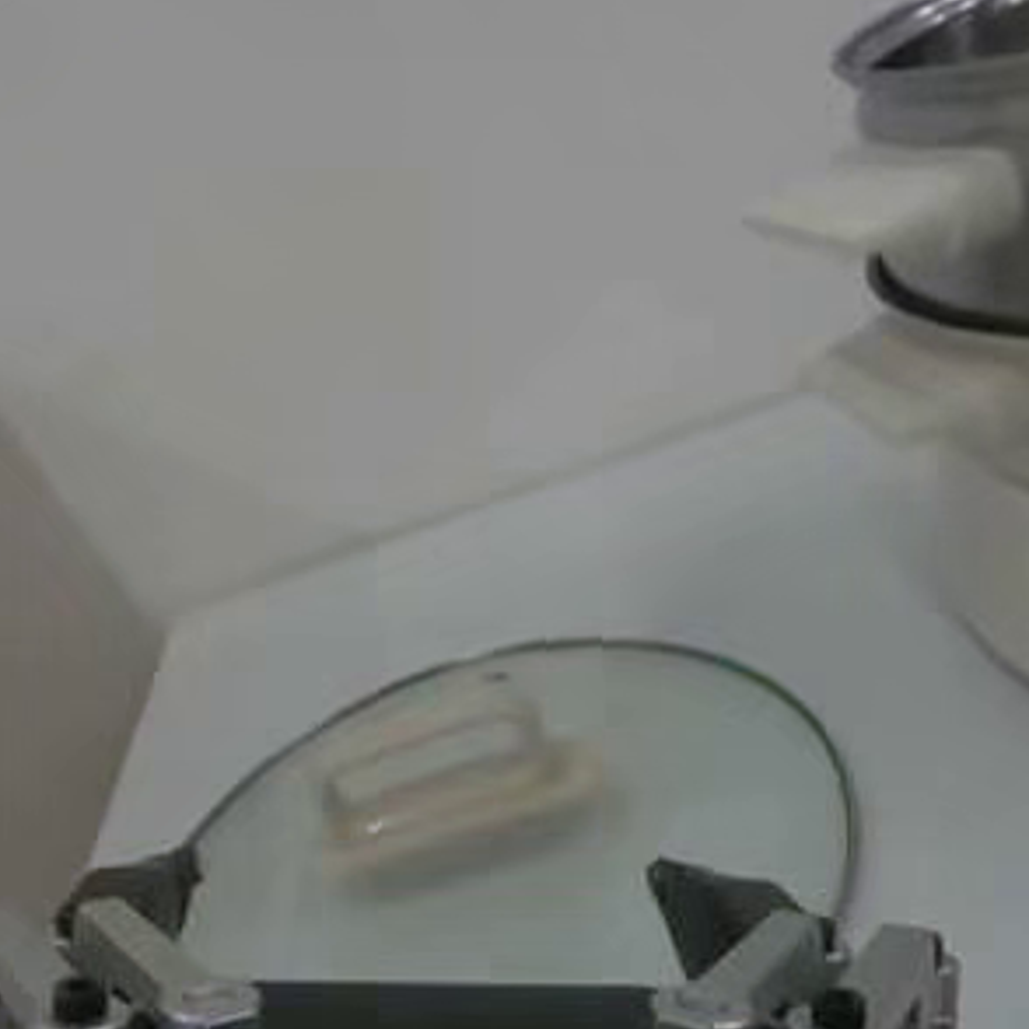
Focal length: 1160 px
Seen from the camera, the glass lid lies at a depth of 0.412 metres.
